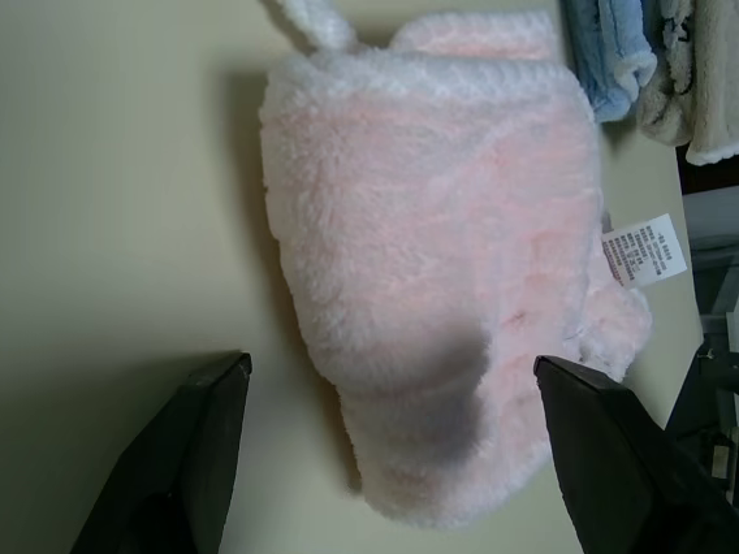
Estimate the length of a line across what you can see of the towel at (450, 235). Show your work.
True size: about 13.9 cm
Opposite edges: (394, 36), (521, 486)
Size in the image = sqrt((521 - 394)^2 + (486 - 36)^2) = 468 px
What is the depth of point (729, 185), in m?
1.595
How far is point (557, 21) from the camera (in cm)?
30.4
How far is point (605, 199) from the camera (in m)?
0.358
